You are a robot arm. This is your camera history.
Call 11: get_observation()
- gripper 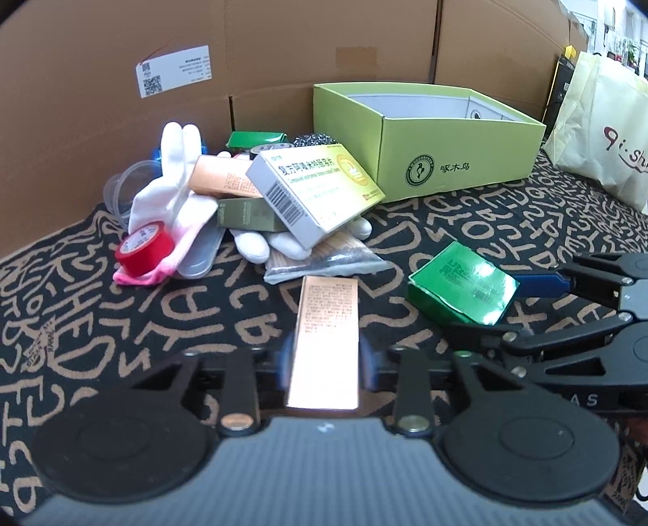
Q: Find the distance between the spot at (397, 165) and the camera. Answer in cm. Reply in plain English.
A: Estimated at 25.7 centimeters.
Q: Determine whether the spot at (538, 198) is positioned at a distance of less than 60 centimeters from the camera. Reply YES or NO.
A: YES
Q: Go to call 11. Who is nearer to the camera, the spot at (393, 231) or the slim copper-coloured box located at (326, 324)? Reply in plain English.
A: That would be the slim copper-coloured box located at (326, 324).
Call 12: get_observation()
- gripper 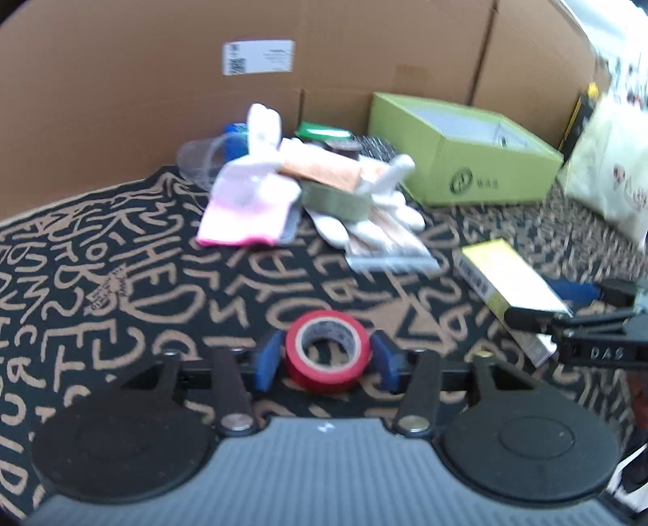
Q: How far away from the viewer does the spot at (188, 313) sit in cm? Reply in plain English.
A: Close to 18.0 centimeters.
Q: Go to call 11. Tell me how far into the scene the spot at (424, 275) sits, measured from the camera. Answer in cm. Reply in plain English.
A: Around 18.1 centimeters.
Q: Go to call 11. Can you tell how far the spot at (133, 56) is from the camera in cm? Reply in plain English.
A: 19.9 centimeters, roughly.
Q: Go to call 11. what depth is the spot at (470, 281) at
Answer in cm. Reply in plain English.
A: Looks like 17.6 centimeters.
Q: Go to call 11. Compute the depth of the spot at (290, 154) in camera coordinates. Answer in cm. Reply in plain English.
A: That's 19.2 centimeters.
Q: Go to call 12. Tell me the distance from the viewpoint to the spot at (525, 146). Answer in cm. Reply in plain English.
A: The depth is 40.9 centimeters.
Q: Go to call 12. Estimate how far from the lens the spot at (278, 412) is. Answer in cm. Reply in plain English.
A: It's 14.2 centimeters away.
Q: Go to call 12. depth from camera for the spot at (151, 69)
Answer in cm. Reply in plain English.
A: Roughly 22.8 centimeters from the viewpoint.
